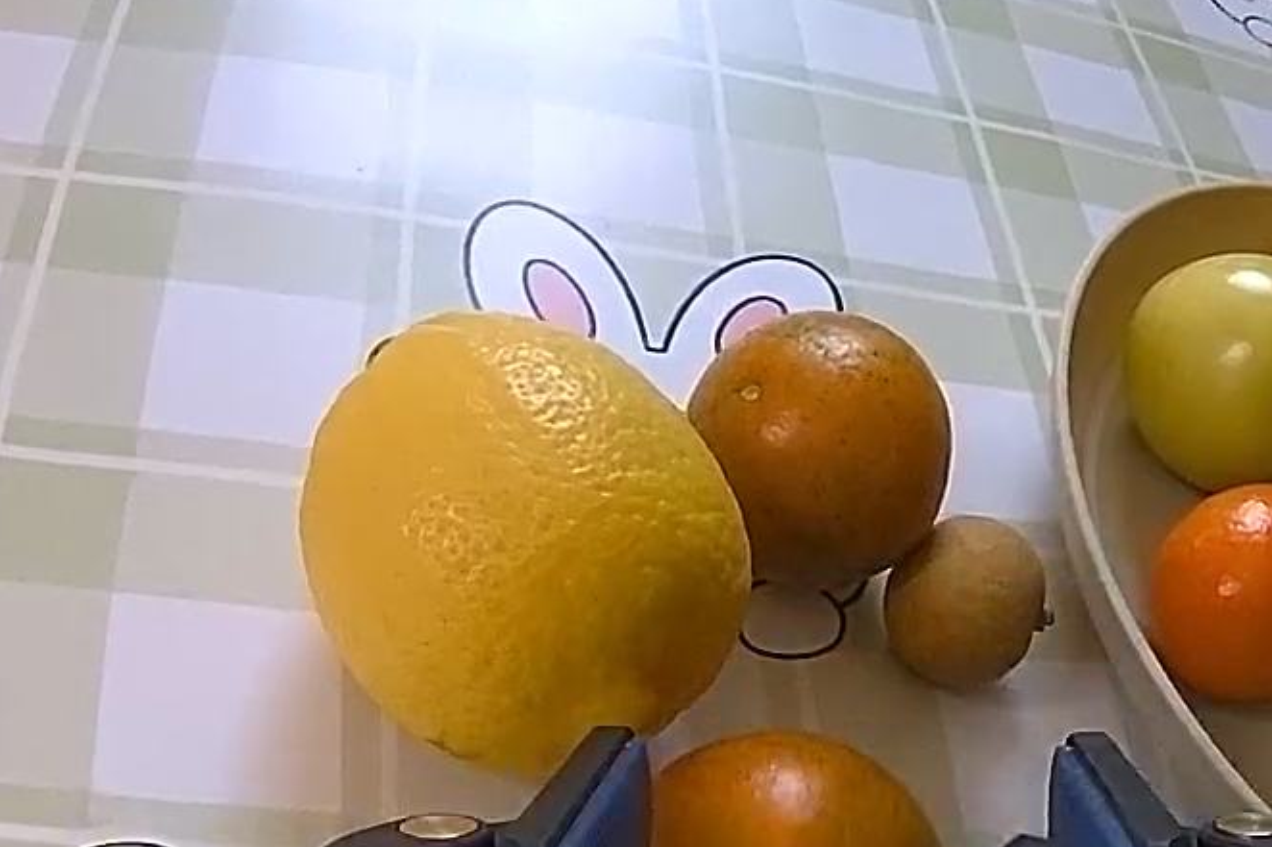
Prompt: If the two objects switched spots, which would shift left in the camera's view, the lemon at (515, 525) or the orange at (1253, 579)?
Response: the orange

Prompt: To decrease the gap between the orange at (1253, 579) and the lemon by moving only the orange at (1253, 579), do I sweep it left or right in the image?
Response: left

